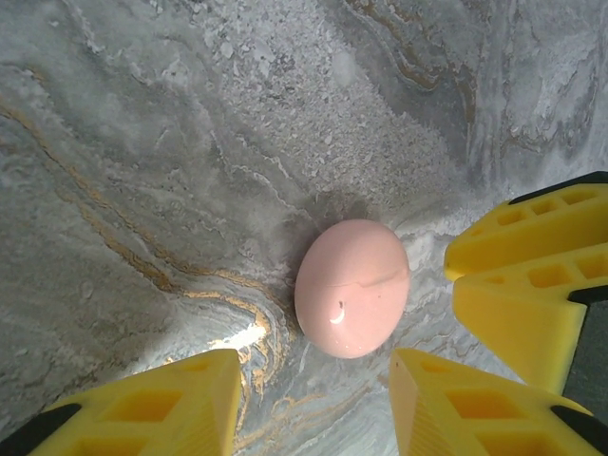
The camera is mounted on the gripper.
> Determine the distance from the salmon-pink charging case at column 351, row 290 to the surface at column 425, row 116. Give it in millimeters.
98 mm
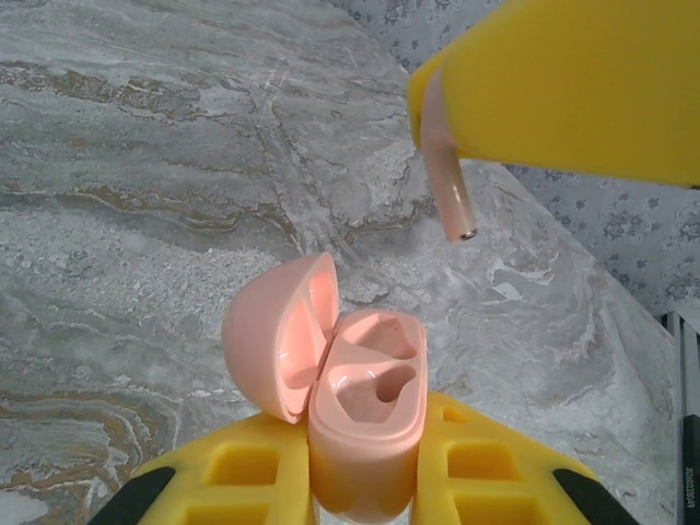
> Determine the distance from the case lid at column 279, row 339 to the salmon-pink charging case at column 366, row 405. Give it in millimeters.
25 mm
